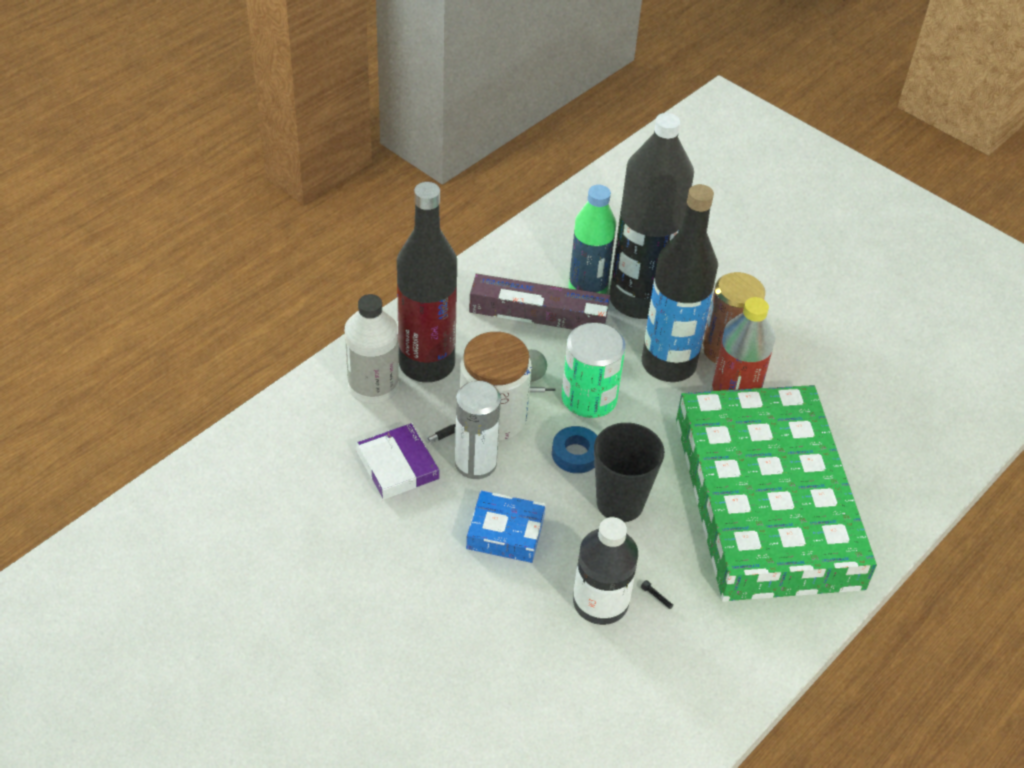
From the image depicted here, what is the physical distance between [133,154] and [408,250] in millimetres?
1863

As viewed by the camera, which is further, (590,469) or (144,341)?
(144,341)

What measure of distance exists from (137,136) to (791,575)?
2.315m

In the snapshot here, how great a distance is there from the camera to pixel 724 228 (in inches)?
83.26

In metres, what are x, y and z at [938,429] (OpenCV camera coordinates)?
(0.561, 0.060, 1.873)

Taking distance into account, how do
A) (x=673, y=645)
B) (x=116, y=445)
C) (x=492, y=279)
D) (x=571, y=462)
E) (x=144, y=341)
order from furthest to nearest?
(x=144, y=341)
(x=116, y=445)
(x=492, y=279)
(x=571, y=462)
(x=673, y=645)

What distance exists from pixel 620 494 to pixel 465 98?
5.740ft

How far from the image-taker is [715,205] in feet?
7.048

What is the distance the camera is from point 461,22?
3074 millimetres

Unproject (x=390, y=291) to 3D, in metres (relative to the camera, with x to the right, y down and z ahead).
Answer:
(-0.267, -0.203, 3.127)

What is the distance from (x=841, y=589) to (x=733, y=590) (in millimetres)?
135

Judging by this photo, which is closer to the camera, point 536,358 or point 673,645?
point 673,645

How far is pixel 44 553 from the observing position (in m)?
1.681

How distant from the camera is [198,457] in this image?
5.860 ft

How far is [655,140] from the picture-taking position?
5.877ft

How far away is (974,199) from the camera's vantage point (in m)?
3.423

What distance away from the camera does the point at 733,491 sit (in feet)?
5.642
